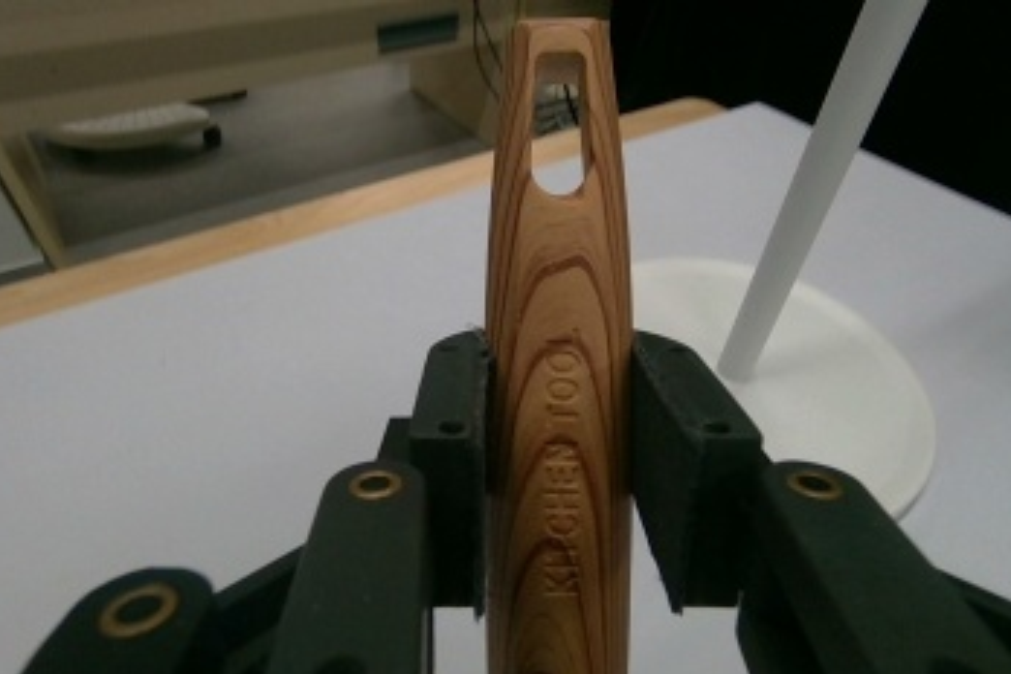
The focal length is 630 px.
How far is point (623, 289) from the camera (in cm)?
9.7
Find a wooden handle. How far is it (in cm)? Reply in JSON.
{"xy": [556, 277], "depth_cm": 9.5}
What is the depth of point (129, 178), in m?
1.613
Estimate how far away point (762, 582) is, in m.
0.072
